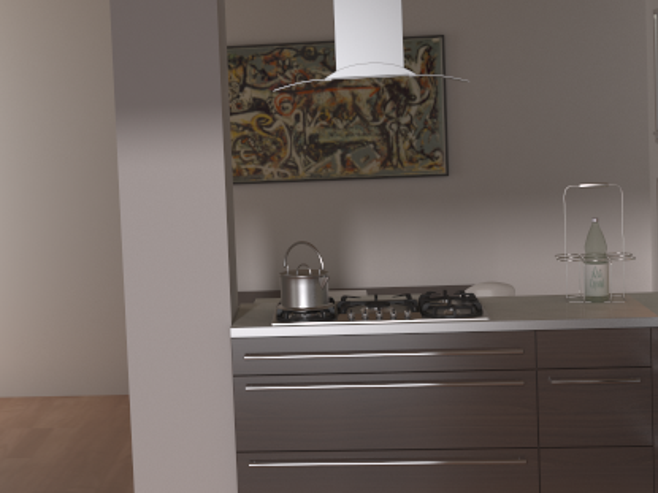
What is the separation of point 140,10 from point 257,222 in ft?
10.3

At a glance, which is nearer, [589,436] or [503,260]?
[589,436]

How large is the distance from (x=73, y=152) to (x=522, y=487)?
3.88 metres

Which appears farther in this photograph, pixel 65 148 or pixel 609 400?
pixel 65 148

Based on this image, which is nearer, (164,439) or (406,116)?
(164,439)

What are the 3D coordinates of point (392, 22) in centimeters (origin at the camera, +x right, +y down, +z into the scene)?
(23, -83, 524)

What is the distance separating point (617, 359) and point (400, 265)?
3.08 meters

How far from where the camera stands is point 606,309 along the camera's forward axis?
5.39m

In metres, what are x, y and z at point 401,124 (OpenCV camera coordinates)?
(0.41, -0.70, 8.12)

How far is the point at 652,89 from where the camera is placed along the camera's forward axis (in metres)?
7.99

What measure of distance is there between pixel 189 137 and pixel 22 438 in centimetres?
277

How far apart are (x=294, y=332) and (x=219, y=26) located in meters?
1.17

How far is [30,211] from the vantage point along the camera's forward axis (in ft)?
26.9

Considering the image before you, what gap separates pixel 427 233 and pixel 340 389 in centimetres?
307

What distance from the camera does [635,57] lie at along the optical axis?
8087 millimetres

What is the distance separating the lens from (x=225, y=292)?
5.28 meters

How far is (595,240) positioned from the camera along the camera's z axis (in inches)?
218

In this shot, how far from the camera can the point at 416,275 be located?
823 centimetres

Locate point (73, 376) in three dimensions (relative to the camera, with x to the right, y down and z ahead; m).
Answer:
(-1.52, 0.78, 8.31)

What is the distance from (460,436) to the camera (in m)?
5.26

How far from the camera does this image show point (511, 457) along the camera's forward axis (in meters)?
5.26
